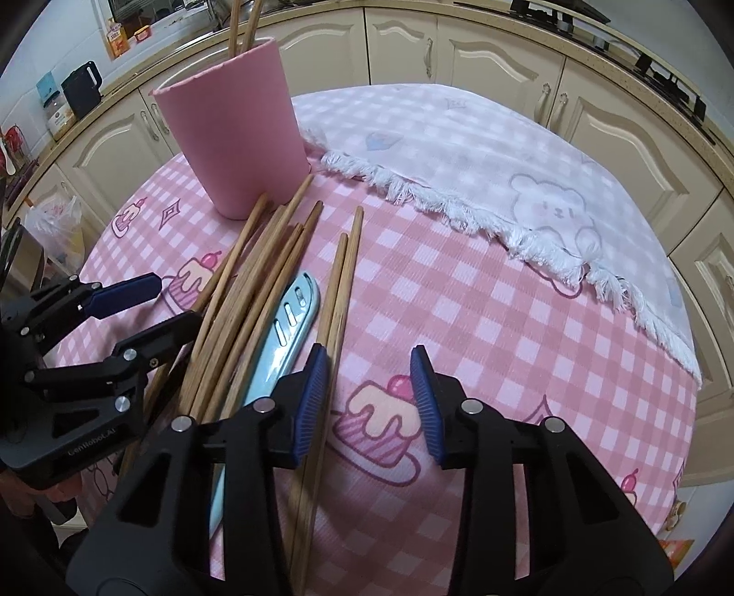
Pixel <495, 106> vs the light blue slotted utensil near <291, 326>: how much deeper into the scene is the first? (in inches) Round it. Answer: 4
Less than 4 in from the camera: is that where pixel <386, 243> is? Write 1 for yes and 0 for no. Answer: 0
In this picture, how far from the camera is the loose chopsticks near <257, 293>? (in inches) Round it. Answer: 6
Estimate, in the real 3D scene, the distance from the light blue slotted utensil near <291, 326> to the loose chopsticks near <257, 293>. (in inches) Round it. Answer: 1
